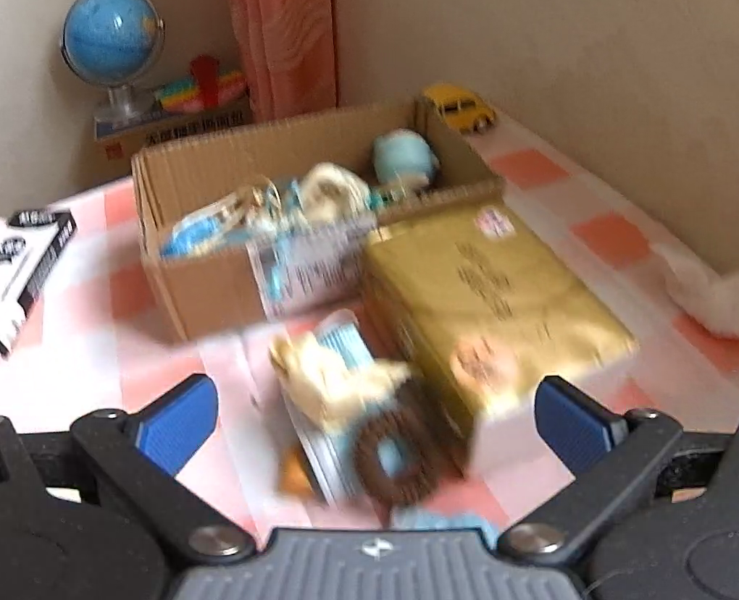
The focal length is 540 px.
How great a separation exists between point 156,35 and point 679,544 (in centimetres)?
114.3

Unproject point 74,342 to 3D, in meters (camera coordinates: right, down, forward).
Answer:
(-0.202, 0.033, 0.332)

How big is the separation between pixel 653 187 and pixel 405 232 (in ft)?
0.802

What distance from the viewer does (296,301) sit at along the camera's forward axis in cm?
33.0

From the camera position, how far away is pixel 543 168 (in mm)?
456

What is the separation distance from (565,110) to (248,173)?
0.298m

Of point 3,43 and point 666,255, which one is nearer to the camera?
point 666,255

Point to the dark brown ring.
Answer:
(394,459)

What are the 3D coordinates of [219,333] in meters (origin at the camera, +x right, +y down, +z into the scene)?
(-0.092, 0.021, 0.326)

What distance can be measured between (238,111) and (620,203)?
83.6 centimetres

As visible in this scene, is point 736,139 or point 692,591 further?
point 736,139

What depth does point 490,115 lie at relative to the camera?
0.510 m

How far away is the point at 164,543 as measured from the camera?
63mm

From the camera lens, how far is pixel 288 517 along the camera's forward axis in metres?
0.246

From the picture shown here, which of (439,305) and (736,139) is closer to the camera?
(439,305)

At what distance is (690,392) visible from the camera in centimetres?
28.0

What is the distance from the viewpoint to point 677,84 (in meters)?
0.338

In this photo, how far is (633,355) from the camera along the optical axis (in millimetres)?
241
